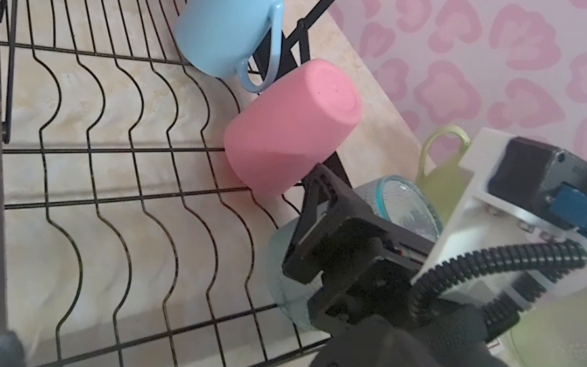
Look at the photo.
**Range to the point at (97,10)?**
Along the camera's viewing axis, the point at (97,10) is 370 mm out.

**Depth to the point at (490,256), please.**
Along the camera's viewing axis, the point at (490,256) is 219 mm out.

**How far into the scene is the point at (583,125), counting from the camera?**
The camera's distance to the point at (583,125) comes out to 628 mm.

